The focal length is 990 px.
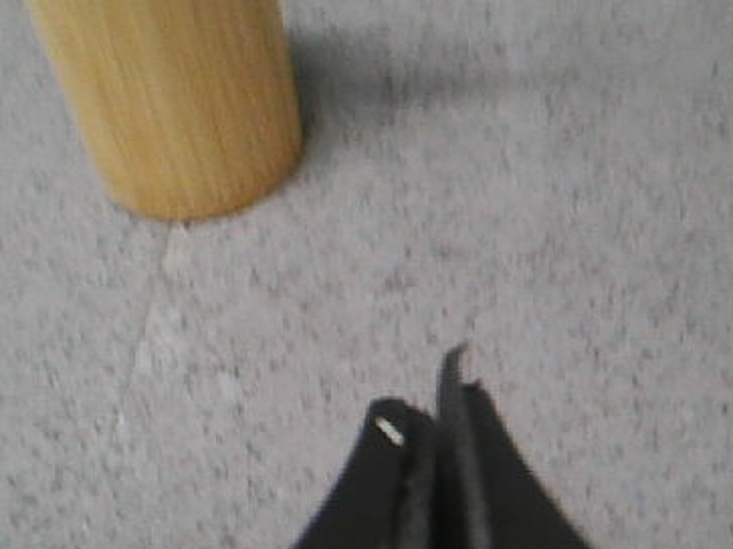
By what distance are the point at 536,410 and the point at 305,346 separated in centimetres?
7.8

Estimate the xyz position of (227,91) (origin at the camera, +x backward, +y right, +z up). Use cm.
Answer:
(-33.2, -4.7, 6.1)

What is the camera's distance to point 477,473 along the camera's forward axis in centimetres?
9.4

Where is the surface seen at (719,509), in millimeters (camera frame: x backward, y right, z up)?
(-279, 98, -65)

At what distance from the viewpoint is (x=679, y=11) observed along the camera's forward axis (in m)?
0.421

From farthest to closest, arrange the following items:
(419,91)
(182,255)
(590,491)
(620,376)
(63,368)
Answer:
(419,91), (182,255), (63,368), (620,376), (590,491)

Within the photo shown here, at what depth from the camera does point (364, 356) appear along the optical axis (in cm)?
32.5

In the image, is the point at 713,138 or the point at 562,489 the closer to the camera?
the point at 562,489

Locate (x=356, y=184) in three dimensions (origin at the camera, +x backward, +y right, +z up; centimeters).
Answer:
(-37.5, -0.4, 3.4)

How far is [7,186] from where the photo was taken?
395mm

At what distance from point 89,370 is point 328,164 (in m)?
0.116

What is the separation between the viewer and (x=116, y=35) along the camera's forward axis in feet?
0.996

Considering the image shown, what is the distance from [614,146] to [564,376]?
106mm

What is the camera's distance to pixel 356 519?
0.087m

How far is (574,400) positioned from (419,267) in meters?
0.073

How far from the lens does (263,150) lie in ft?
1.185

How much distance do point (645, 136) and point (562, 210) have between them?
0.168ft

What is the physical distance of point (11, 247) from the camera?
0.374m

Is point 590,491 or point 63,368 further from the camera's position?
point 63,368

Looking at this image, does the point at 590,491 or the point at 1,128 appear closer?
the point at 590,491

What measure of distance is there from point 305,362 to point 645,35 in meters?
0.208

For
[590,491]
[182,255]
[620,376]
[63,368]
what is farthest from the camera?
[182,255]

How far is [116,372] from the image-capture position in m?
0.333
